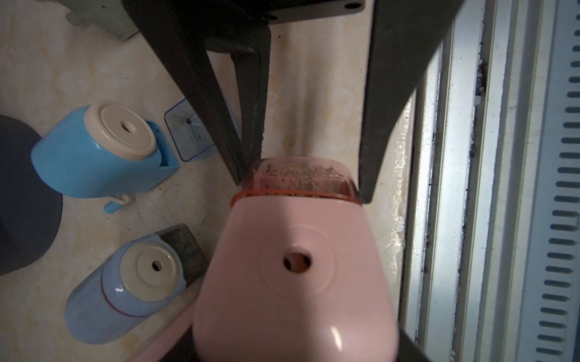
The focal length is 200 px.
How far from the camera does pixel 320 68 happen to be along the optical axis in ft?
0.642

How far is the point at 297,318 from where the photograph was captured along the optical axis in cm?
4.3

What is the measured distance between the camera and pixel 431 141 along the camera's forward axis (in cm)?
18.4

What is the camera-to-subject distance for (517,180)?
0.173m

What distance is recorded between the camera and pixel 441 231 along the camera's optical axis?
0.607 ft

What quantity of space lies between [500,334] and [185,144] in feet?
1.132

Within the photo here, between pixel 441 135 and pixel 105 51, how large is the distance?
372 millimetres

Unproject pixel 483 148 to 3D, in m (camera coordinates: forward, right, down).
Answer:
(0.178, 0.166, -0.025)

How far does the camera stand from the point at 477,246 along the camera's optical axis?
18.1 centimetres

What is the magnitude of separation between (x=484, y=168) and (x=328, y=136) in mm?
137

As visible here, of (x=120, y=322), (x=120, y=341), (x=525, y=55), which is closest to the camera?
(x=120, y=322)

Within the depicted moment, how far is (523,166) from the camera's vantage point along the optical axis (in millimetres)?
171

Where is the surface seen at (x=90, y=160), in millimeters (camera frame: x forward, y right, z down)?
(151, -151, -13)

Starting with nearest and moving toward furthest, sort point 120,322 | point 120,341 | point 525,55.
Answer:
1. point 120,322
2. point 525,55
3. point 120,341

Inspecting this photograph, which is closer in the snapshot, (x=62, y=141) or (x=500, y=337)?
(x=62, y=141)

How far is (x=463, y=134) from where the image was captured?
0.588 ft

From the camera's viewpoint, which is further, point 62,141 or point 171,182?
point 171,182

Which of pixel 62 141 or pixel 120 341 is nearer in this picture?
pixel 62 141

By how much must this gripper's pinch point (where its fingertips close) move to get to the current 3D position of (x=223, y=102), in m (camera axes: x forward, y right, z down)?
(-0.015, -0.028, -0.079)

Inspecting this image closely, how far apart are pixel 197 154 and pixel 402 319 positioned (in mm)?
260

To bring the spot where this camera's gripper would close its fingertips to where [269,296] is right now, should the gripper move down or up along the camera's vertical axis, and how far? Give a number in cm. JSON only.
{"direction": "up", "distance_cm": 2.6}

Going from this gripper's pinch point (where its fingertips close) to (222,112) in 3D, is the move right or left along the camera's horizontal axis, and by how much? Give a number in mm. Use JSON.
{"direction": "left", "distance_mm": 28}

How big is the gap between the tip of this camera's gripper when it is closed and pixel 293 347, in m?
0.057

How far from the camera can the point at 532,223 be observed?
171 millimetres

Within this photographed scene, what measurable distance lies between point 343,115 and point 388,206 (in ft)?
0.299

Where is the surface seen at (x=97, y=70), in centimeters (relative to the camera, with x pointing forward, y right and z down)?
(24.2, -23.4, -12.1)

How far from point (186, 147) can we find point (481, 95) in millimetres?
290
